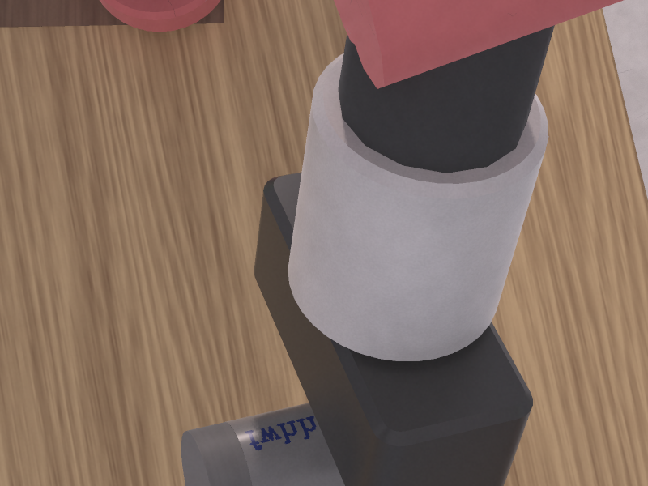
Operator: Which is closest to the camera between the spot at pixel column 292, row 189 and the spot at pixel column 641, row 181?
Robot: the spot at pixel column 292, row 189
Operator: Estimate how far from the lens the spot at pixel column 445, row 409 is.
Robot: around 0.464 metres
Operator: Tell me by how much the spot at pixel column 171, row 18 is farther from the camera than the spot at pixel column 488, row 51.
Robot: around 0.561 metres
